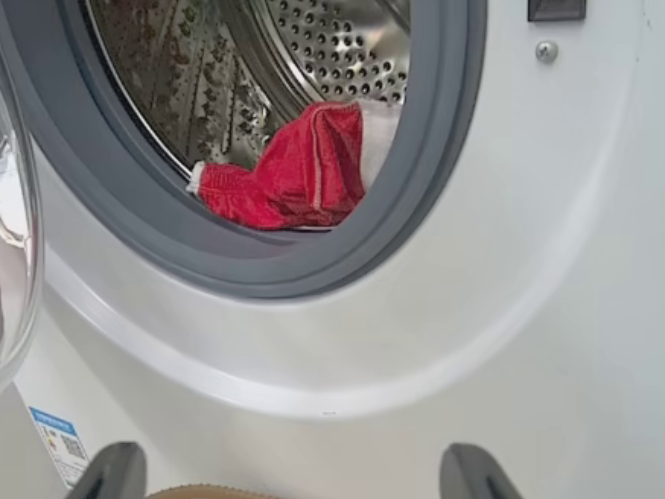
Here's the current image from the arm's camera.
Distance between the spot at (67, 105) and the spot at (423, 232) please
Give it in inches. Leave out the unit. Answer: 10.2
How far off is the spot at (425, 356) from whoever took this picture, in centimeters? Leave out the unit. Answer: 39.8
